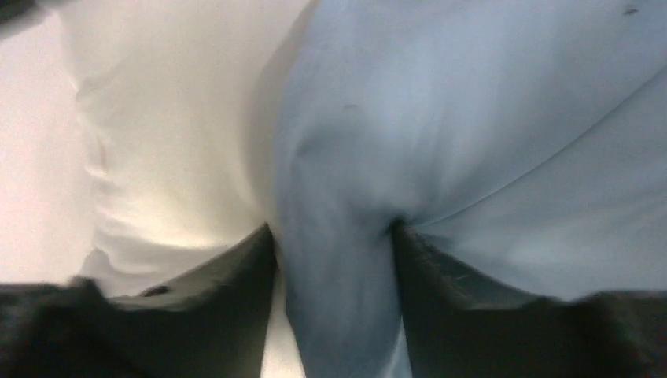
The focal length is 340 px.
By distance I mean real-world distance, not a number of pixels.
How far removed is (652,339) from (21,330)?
0.196 ft

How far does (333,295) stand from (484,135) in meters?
0.100

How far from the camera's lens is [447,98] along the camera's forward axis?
15.4cm

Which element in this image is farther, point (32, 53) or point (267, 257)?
point (32, 53)

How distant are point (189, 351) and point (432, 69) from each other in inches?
5.67

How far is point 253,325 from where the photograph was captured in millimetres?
104

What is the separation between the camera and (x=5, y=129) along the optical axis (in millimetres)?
246

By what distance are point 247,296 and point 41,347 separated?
6.4 centimetres

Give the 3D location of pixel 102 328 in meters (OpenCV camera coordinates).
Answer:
(-0.030, 0.018, 0.043)

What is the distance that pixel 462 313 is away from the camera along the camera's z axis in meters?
0.065

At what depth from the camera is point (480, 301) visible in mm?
65

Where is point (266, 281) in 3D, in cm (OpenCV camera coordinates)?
(-2.5, 3.3, 12.2)

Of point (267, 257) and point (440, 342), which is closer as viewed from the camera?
point (440, 342)

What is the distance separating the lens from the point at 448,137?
155 millimetres

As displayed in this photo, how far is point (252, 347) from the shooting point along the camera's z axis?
10.2cm

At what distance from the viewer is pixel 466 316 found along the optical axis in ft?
0.207
